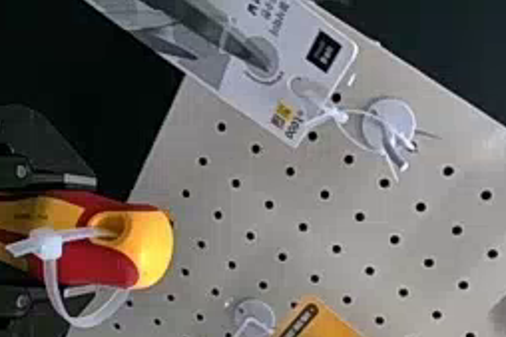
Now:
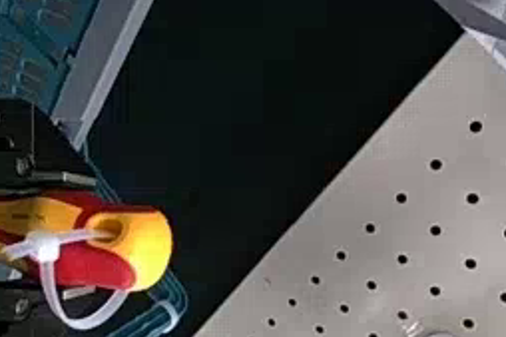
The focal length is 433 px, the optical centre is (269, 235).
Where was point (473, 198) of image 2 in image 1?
[236, 183]
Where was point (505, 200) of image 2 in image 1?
[257, 180]
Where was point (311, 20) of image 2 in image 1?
[84, 62]
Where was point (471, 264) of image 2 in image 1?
[250, 236]
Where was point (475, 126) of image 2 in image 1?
[221, 126]
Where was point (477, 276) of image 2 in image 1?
[257, 245]
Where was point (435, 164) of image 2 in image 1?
[202, 161]
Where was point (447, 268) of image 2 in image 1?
[235, 244]
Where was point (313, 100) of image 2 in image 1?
[103, 126]
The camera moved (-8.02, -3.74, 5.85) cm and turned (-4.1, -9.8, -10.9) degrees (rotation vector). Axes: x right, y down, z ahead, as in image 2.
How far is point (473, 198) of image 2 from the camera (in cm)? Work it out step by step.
In image 1: (236, 183)
Lens distortion: small
Corrected for the turn = (236, 183) rotated by (4.1, 9.8, 10.9) degrees = (323, 153)
Disparity in x = 323 - 473 = -150 px
Pixels from centre = 323 - 269 = 54 px
Depth = (focal length · move right - pixels from centre · move ahead) / disparity = (433 · (-8.02) - 54 · 5.85) / (-150) = (-3472.66 - 315.9) / (-150) = -3788.56 / (-150) = 25.3 cm
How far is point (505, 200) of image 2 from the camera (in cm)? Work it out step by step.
In image 1: (257, 180)
Lens distortion: small
Corrected for the turn = (257, 180) rotated by (4.1, 9.8, 10.9) degrees = (345, 153)
Disparity in x = 345 - 505 = -160 px
Pixels from centre = 345 - 269 = 76 px
Depth = (focal length · move right - pixels from centre · move ahead) / disparity = (433 · (-8.02) - 76 · 5.85) / (-160) = (-3472.66 - 444.6) / (-160) = -3917.26 / (-160) = 24.5 cm
